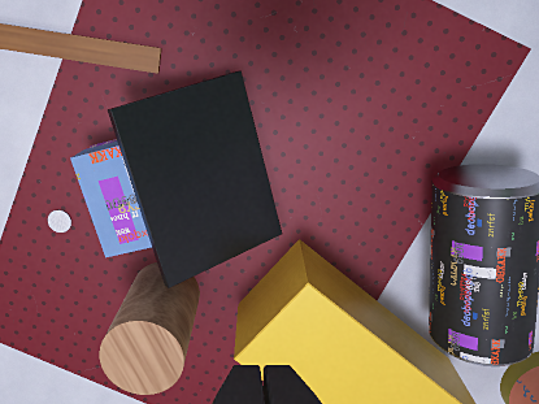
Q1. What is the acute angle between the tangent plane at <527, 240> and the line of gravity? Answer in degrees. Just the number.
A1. 68

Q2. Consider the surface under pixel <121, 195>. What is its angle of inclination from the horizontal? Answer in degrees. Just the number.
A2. 0

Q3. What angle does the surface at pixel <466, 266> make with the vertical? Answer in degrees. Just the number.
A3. 50

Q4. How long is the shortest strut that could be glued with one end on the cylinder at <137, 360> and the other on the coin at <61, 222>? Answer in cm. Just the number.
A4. 6.3

